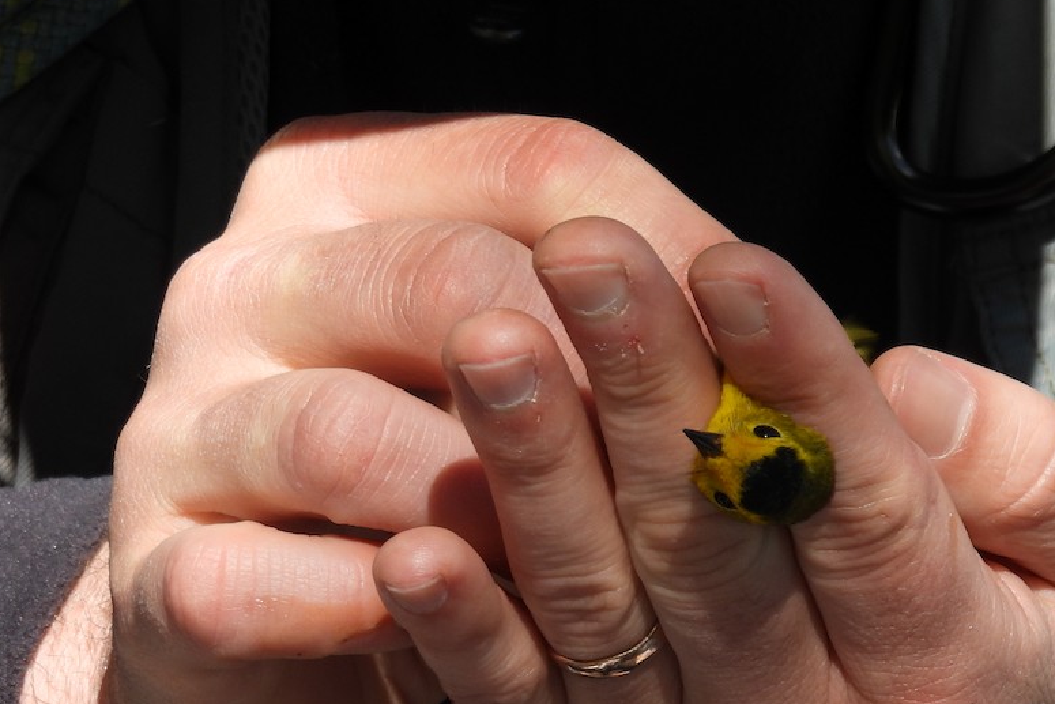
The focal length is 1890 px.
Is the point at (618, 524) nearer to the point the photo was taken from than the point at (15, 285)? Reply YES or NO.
YES

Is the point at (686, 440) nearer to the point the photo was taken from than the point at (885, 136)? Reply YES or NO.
YES

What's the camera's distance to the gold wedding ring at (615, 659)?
approximately 312 millimeters

